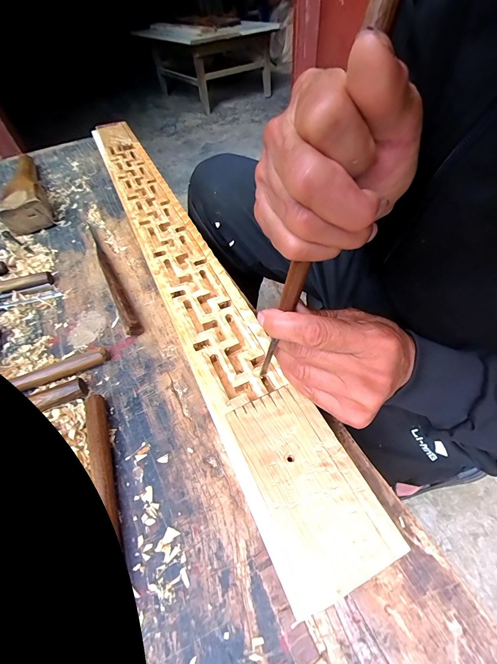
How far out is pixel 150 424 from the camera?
0.899 feet

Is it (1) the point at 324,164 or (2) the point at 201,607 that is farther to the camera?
(2) the point at 201,607

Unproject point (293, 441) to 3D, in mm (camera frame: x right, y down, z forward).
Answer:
(35, 86, 228)

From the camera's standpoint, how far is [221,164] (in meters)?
0.40

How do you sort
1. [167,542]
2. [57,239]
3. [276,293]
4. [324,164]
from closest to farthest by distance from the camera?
[324,164], [167,542], [57,239], [276,293]

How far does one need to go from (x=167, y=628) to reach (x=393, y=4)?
35.2 cm

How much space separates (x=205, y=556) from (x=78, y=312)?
303 millimetres

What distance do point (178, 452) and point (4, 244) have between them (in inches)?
18.05

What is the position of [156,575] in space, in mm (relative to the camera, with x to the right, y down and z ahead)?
(-65, 174, 207)

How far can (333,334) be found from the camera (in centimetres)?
19.6

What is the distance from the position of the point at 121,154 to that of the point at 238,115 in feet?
6.67

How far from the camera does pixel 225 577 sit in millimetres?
204

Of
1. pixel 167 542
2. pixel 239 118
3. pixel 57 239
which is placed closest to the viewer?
pixel 167 542

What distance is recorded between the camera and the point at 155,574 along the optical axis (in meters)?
0.21

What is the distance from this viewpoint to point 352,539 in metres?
0.19

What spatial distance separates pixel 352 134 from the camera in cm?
12.6

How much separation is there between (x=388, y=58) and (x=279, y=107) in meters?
2.79

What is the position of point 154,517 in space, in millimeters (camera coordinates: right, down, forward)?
(-74, 146, 228)

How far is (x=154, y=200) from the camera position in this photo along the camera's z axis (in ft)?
1.51

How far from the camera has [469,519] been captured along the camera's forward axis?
0.59m

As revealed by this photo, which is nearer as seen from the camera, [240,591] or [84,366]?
[240,591]

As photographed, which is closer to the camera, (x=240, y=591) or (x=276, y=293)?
(x=240, y=591)

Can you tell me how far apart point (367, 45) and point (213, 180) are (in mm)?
322
